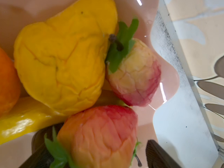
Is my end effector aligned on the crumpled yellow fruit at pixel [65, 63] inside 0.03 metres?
No
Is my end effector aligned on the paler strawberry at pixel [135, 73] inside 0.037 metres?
No
